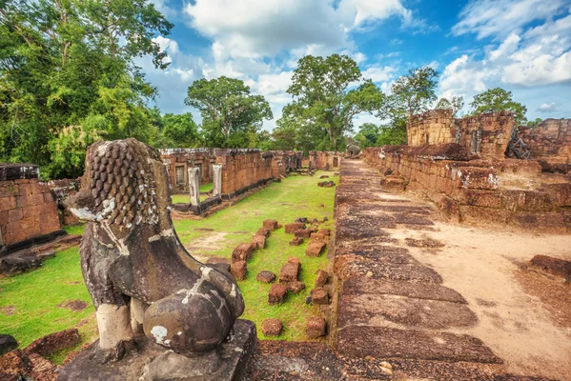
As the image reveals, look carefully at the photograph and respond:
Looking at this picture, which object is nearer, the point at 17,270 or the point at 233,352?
the point at 233,352

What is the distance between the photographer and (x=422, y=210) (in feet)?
14.2

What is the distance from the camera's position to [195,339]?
1285mm

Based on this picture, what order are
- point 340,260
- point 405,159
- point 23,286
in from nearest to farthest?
1. point 340,260
2. point 23,286
3. point 405,159

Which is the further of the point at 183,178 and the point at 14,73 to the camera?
the point at 183,178

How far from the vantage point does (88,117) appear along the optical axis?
1073 cm

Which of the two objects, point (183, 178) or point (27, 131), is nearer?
point (27, 131)

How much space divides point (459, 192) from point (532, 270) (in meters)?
1.68

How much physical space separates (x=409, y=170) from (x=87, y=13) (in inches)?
655

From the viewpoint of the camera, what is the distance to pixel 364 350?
154cm

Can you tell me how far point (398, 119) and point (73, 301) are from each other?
104 feet

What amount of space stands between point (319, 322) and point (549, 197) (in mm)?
3331

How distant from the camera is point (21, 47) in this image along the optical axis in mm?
10474

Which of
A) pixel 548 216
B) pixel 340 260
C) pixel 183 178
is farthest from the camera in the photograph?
pixel 183 178

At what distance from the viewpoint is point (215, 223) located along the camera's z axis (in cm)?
863

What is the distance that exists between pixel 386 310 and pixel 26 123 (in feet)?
45.3

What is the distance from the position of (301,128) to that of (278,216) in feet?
84.3

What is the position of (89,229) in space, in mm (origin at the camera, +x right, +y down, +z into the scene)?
(-1078, 212, 1536)

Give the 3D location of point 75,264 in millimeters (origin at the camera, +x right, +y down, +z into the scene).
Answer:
(-4178, 1470, 5573)

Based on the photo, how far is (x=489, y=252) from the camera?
9.21 ft

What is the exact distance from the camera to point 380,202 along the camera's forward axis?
5033mm

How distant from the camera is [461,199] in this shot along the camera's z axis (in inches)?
152

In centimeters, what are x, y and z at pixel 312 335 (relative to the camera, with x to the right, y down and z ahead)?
(30, 164, 315)
